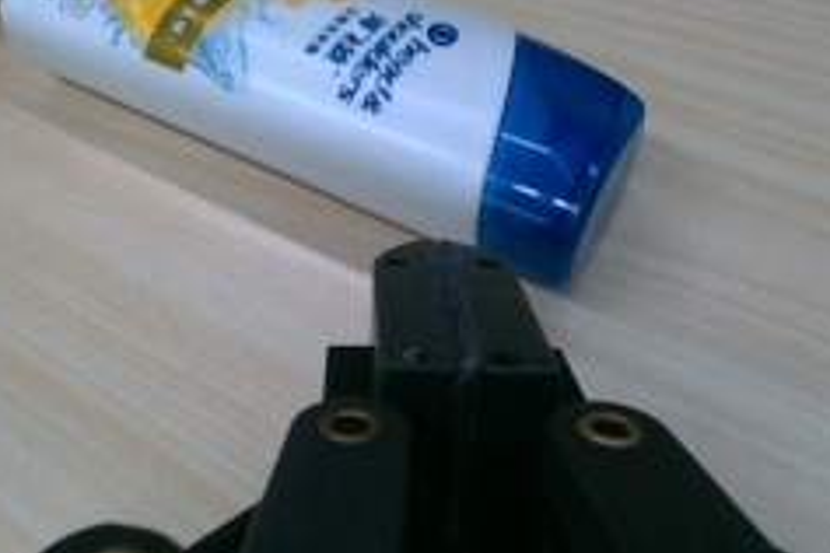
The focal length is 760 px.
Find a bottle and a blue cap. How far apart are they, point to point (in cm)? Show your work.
Bottle: pixel (379, 92), depth ≈ 16.0 cm
Blue cap: pixel (576, 113), depth ≈ 15.1 cm
Gap across the image ≈ 3.9 cm
Depth gap = 16.0 - 15.1 = 0.9 cm
Distance = sqrt(gap across the image^2 + depth gap^2) = sqrt(3.9^2 + 0.9^2) = 4.0 cm
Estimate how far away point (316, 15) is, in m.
0.175
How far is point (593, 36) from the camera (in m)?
0.209
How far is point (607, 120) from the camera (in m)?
0.150
